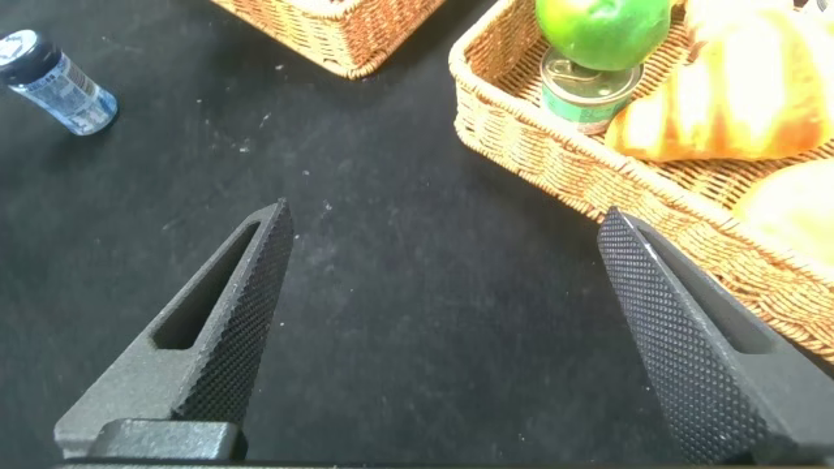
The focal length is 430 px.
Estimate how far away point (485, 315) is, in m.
0.270
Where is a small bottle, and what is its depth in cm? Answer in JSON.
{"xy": [59, 85], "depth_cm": 34.7}
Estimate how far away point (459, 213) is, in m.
0.302
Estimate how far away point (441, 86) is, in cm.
34.9
